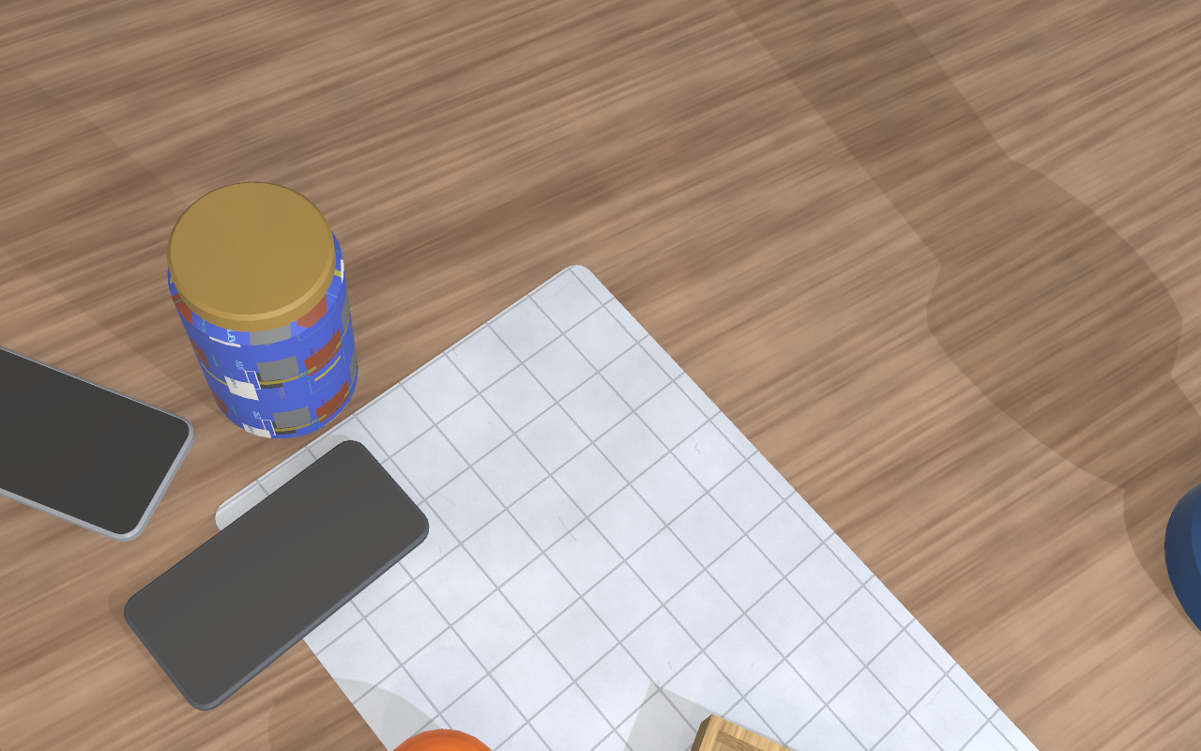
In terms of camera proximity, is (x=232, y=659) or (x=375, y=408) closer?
(x=232, y=659)

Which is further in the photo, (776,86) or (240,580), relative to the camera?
(776,86)

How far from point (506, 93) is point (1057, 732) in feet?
1.663

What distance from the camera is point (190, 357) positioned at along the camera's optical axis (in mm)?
657

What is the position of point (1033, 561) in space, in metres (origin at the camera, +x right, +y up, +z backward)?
(0.249, -0.107, -0.670)

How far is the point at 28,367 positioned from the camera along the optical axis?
0.634 metres

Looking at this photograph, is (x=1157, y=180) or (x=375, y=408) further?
(x=1157, y=180)

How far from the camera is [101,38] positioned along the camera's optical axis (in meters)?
0.741

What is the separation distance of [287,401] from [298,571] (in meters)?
0.089

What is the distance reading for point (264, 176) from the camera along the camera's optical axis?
0.713 metres

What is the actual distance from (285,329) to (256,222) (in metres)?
0.052

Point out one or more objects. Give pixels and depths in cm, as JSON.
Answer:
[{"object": "jar", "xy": [265, 307], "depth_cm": 52.2}]

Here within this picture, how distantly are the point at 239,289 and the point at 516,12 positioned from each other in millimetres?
358

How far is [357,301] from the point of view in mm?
685

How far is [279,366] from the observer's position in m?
0.559

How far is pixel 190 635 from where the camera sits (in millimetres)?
584

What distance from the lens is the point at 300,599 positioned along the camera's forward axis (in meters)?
0.598

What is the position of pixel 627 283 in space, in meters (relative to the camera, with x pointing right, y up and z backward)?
(0.016, 0.056, -0.714)
